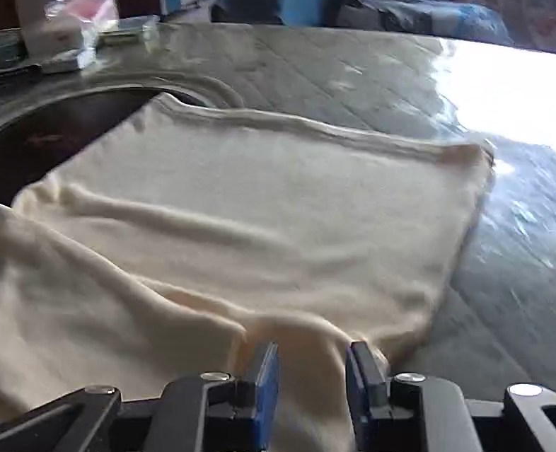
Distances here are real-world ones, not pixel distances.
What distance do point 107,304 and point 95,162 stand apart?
0.178 m

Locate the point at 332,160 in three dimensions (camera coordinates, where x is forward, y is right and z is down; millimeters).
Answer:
(341, 35, -43)

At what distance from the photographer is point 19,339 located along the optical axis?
0.213 m

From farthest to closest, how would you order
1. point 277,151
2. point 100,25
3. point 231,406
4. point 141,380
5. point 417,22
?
point 417,22, point 100,25, point 277,151, point 141,380, point 231,406

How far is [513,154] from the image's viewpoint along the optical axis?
0.348 metres

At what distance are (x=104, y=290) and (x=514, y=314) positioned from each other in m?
0.193

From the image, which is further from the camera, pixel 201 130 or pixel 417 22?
pixel 417 22

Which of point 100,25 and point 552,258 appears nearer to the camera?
point 552,258

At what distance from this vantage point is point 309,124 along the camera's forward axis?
380mm

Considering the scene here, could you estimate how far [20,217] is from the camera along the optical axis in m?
0.282

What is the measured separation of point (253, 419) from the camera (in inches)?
3.64

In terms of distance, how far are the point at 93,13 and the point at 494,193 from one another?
0.549 meters

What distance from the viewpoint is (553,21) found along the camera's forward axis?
1567mm

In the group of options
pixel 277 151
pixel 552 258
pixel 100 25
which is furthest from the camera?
pixel 100 25

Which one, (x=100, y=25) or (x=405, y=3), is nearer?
(x=100, y=25)

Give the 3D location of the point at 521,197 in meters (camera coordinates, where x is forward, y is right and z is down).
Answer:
(0.305, 0.153, -0.018)

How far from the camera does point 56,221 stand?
1.024 feet

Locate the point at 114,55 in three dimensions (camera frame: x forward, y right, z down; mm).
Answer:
(602, -203, -209)

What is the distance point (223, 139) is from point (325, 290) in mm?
176

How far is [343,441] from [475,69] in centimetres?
43.3

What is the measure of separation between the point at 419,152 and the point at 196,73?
273mm

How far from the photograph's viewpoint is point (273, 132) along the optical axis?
38.1cm

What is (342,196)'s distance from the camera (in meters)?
0.307
